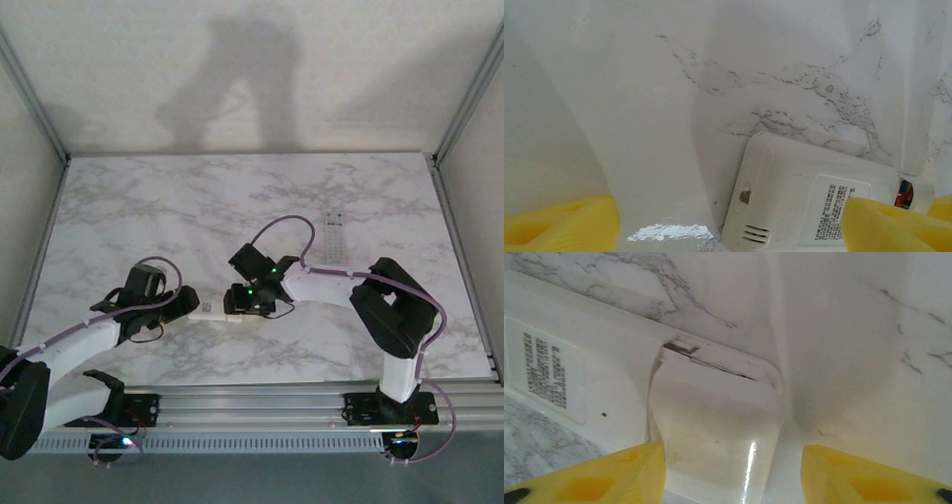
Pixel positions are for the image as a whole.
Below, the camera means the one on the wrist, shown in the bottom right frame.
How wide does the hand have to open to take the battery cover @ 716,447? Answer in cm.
3.7 centimetres.
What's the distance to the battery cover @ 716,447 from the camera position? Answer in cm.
8.6 centimetres.
